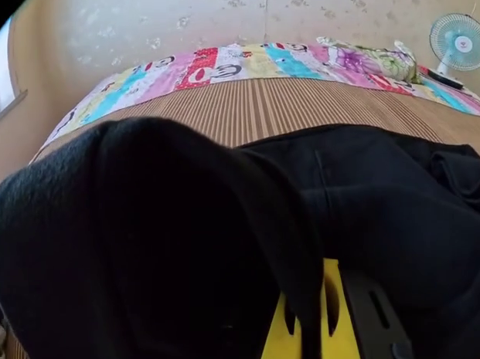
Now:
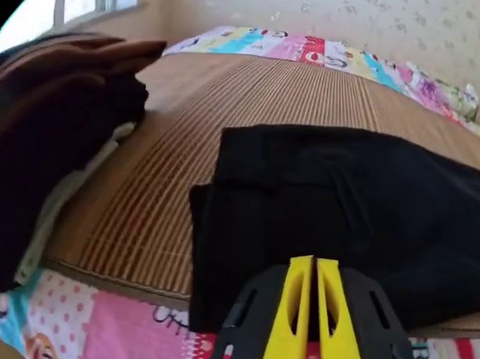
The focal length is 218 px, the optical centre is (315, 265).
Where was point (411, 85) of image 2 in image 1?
[330, 63]
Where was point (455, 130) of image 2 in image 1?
[399, 101]
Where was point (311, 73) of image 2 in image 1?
[192, 99]
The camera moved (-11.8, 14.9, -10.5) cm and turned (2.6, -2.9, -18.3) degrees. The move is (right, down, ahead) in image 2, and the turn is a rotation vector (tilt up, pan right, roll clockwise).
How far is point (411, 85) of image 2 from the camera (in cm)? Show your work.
Same point in image 1: (330, 63)
Lens distortion: too large to triangulate
Depth by eye: about 76.3 cm
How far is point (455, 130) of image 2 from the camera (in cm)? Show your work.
Same point in image 1: (399, 101)
Lens distortion: too large to triangulate
Depth by eye: about 56.7 cm
